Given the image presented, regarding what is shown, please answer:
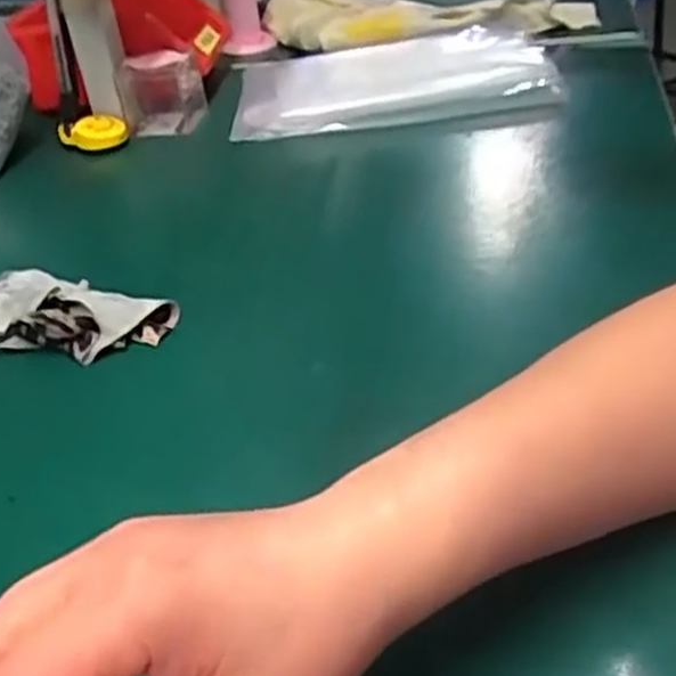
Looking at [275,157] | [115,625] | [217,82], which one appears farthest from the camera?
[217,82]

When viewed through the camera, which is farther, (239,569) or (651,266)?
(651,266)

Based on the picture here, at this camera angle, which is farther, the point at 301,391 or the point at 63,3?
the point at 301,391

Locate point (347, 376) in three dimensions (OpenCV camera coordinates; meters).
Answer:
(0.008, 0.035, 0.795)

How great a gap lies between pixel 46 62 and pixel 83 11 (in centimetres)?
9.8

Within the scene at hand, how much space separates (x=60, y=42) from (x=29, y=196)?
0.13 metres

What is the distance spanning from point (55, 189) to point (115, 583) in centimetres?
58.3

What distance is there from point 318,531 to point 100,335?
10.52 inches

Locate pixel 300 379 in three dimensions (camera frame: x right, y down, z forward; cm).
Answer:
(-3.4, 3.7, 79.6)

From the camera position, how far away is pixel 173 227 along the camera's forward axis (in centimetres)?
69.3

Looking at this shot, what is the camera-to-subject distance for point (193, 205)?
0.68 meters

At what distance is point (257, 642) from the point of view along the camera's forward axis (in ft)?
0.71

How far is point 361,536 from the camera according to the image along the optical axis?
0.814 feet

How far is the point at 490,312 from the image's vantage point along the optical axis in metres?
0.75

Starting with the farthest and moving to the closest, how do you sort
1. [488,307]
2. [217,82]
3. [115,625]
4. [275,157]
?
[217,82] → [488,307] → [275,157] → [115,625]

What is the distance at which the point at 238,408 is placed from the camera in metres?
0.81

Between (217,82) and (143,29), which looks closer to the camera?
(143,29)

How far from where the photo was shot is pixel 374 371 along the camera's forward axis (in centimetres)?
79.1

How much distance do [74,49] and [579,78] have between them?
1.352ft

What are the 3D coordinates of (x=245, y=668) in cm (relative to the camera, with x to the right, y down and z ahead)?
(-2.3, 8.2, 21.6)

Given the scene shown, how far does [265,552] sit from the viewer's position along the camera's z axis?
232 millimetres

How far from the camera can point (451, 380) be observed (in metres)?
0.80

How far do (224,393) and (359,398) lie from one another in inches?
4.87
